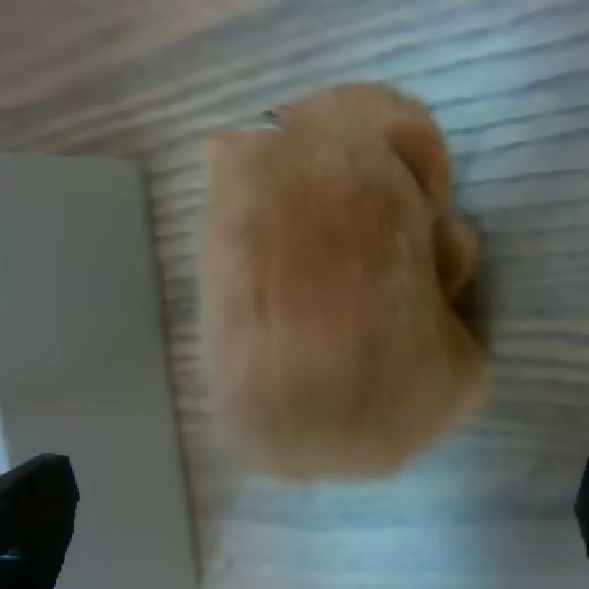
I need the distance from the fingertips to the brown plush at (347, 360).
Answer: about 0.033 m
